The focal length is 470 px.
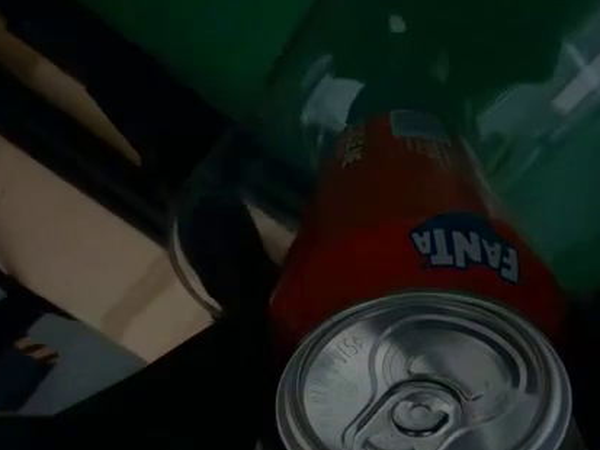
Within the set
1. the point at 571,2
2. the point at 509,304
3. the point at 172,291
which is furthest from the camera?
the point at 172,291

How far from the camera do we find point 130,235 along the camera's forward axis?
0.284m

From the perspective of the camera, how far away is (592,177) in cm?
21.4

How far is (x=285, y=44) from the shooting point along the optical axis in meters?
0.212

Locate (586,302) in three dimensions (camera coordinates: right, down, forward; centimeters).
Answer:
(16.3, 4.4, 24.8)

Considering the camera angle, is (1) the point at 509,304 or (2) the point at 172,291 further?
(2) the point at 172,291

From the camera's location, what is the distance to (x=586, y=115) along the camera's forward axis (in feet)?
0.657

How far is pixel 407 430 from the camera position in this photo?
0.279ft

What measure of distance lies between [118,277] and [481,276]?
26.7 cm

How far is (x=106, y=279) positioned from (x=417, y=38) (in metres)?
0.229

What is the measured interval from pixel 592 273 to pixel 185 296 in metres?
0.240

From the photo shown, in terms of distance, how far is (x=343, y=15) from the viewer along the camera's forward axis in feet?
0.659

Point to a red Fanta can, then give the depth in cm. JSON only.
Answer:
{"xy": [422, 357], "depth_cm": 8.0}

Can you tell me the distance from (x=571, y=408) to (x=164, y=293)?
260mm

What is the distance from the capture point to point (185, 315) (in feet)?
1.022

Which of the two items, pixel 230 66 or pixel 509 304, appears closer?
pixel 509 304

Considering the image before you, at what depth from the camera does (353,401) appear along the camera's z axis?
3.34 inches

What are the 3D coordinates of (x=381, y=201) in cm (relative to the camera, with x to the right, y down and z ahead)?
(1.7, -0.5, 9.4)
